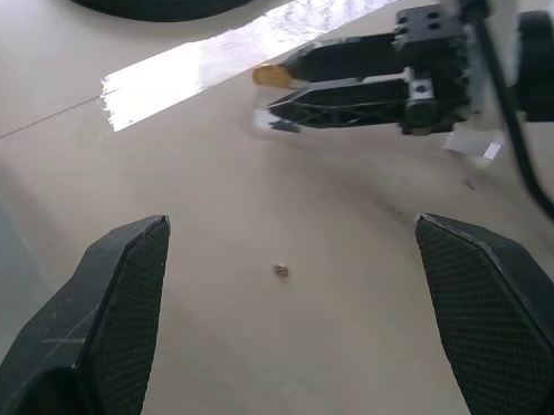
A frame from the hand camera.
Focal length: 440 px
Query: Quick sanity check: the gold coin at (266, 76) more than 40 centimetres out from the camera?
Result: nope
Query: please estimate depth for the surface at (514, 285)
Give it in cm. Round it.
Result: It's about 7 centimetres away.
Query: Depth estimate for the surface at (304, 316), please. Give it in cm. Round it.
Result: I'd estimate 20 centimetres.
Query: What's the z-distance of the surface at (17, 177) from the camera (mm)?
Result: Maybe 248 millimetres.
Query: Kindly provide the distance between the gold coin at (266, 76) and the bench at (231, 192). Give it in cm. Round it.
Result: 10 centimetres or so.
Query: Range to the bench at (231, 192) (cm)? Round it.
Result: I'd estimate 25 centimetres.
